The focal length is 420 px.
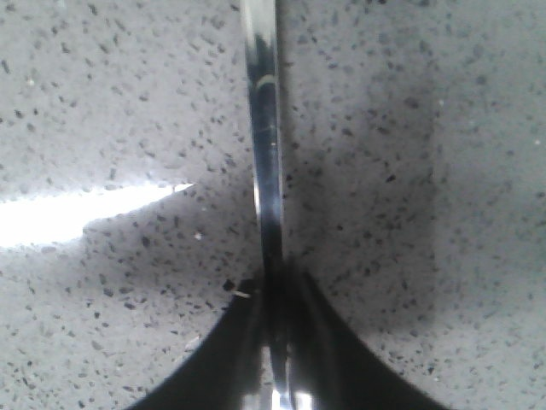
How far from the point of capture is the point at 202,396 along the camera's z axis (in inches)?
2.53

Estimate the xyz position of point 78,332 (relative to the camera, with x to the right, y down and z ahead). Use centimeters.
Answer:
(-5.7, 4.0, 12.5)

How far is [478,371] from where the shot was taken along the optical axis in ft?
0.446

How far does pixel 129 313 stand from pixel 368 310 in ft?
0.234

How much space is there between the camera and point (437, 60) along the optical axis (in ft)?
0.363

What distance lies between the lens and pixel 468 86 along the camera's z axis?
113 millimetres

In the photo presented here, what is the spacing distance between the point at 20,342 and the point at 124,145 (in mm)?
68

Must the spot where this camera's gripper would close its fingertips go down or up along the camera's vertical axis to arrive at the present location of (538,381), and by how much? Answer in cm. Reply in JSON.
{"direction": "down", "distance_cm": 2.9}

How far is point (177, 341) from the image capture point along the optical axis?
12.7 cm

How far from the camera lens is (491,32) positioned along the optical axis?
0.359 feet

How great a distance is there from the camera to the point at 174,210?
117mm

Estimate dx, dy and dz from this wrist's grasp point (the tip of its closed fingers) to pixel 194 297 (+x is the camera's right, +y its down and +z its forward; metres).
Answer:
(-0.025, -0.002, 0.007)

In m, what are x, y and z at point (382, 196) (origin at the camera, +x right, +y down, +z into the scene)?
(0.032, 0.000, 0.119)

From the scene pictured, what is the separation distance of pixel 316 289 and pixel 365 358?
31 millimetres

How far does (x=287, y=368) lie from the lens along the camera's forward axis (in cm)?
12.9

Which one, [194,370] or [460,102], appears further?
[460,102]

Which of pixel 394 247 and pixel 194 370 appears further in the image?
pixel 394 247

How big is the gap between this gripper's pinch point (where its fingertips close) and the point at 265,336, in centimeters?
1.3

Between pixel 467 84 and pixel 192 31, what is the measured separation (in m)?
0.073

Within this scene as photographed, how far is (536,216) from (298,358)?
0.266 ft

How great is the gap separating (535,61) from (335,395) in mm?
101

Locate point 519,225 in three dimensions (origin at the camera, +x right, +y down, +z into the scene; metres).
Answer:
(0.073, 0.009, 0.124)

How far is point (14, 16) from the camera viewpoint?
0.336ft

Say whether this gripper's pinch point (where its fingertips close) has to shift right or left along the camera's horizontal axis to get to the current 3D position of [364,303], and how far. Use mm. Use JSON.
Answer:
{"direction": "right", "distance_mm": 26}
